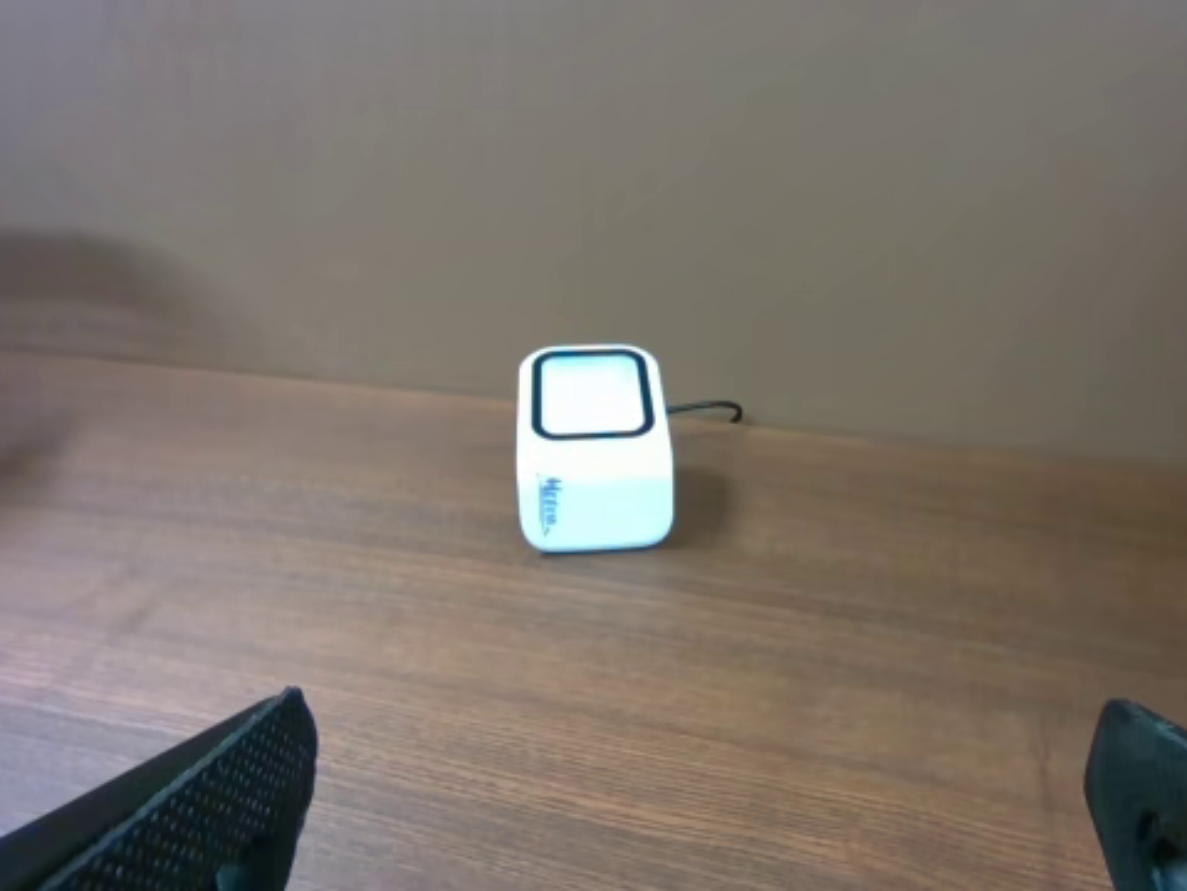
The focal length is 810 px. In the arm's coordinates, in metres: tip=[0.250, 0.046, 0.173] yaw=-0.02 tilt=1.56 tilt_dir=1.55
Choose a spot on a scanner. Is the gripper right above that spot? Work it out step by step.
Scanner: at (592, 446)
Where the gripper would land: below the image
Error right in the image ~ -0.063 m
Error up in the image ~ 0.348 m
Image right, in the arm's axes = (cos(yaw), sin(yaw)) = (cos(-0.02), sin(-0.02)) = (1.000, -0.020)
Image up, in the arm's axes = (-sin(yaw), cos(yaw)) = (0.020, 1.000)
Move = error right * image right + error up * image up = -0.063 * (1.000, -0.020) + 0.348 * (0.020, 1.000) = (-0.056, 0.349) m
Target = tip + move = (0.250, 0.046) + (-0.056, 0.349) = (0.194, 0.395) m
Length of the move = sqrt((-0.056)**2 + 0.349**2) = 0.353 m
Lined up (within 0.02 m)? 0.353 >= 0.02, so no
